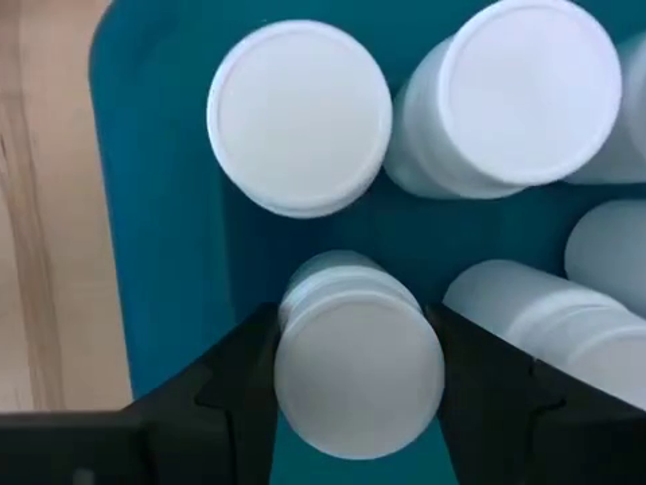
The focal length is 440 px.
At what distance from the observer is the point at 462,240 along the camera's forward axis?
15.9cm

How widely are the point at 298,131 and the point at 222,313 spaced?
0.313 ft

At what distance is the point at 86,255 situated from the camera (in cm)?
15.7

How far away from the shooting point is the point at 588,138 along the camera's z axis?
0.08 m

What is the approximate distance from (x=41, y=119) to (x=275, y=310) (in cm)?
11.8

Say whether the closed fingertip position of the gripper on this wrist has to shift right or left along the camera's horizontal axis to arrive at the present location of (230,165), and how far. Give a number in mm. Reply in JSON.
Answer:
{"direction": "left", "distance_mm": 25}

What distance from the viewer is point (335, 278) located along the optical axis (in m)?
0.10

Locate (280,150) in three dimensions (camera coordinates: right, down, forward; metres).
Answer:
(-0.008, -0.017, 0.083)

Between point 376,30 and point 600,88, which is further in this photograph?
point 376,30

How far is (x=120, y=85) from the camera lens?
90mm

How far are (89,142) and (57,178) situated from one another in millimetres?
18

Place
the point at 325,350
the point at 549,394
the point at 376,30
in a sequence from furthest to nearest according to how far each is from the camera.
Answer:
the point at 376,30 → the point at 325,350 → the point at 549,394

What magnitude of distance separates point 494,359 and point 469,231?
0.09 metres

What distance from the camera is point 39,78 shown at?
14.9 cm

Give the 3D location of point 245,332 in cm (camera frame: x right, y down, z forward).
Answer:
(-1.5, 1.8, 8.6)

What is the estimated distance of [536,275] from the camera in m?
0.13

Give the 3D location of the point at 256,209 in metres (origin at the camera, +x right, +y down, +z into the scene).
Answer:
(-0.024, -0.012, 0.155)

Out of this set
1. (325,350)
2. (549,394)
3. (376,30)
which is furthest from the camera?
(376,30)

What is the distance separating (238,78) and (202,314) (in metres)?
0.10

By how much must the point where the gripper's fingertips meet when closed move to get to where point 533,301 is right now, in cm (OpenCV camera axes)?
(4.6, -0.5, 0.1)

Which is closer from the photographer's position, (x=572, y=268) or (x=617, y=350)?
(x=617, y=350)

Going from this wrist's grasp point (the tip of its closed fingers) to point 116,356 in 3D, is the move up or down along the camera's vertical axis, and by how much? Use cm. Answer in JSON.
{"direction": "down", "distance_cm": 2.3}

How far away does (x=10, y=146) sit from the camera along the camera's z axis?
0.498 feet

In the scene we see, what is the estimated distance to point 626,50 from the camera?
107mm

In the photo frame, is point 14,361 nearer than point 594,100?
No

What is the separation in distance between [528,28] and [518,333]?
67mm

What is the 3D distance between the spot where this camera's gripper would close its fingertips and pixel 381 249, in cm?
5.4
